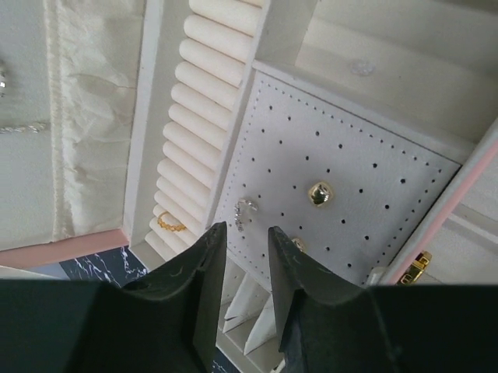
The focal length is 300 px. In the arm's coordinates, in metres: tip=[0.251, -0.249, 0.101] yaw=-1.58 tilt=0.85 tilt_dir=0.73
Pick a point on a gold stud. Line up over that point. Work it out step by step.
Gold stud: pixel (320, 193)
Spot straight below the gripper: (265, 218)
Offset right in the image ≈ 0.031 m
Offset up in the image ≈ 0.020 m
Image right, in the arm's axes = (cos(yaw), sin(yaw)) = (cos(-1.58), sin(-1.58)) = (-0.009, -1.000)
Image up, in the arm's axes = (-sin(yaw), cos(yaw)) = (1.000, -0.009)
Move = offset right × image right + offset up × image up = 0.031 × (-0.009, -1.000) + 0.020 × (1.000, -0.009) = (0.020, -0.031) m
Goal = tip + move = (0.251, -0.249) + (0.020, -0.031) = (0.271, -0.280) m
Length of the move = √(0.020² + (-0.031)²) = 0.037 m
Lined up before the move (within 0.02 m)? 0.037 ≥ 0.02, so no
